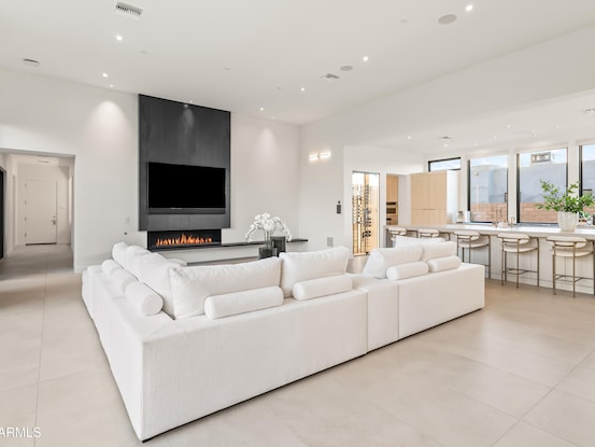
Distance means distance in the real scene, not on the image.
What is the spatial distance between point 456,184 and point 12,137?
10681 millimetres

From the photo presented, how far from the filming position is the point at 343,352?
112 inches

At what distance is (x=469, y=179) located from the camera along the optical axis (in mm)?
10287

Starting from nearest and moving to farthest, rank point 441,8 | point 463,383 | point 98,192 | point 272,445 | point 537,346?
point 272,445 → point 463,383 → point 537,346 → point 441,8 → point 98,192

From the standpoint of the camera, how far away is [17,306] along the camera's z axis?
182 inches

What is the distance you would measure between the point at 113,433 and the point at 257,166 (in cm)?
778

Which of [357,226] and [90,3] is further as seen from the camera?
[357,226]

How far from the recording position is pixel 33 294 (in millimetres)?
5240

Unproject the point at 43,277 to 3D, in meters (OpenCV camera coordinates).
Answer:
(-4.62, 0.98, 6.51)

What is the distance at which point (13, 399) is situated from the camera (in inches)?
94.6

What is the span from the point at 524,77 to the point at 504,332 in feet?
12.7

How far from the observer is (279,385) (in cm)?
245

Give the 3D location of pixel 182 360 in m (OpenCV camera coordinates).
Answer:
(-0.67, 0.79, 2.05)

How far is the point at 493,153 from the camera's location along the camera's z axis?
9.69 m

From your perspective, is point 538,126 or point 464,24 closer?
point 464,24

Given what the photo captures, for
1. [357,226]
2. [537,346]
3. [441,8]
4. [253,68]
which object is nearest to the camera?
[537,346]

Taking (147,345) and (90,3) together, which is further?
(90,3)

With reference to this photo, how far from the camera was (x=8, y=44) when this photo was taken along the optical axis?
5.48 metres

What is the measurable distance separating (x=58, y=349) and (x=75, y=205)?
15.2 feet

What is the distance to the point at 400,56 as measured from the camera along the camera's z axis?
216 inches

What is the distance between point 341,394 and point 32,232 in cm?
1368

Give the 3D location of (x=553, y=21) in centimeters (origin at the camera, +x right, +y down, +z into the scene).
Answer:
(327, -258, 436)

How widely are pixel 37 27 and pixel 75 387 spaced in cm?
496
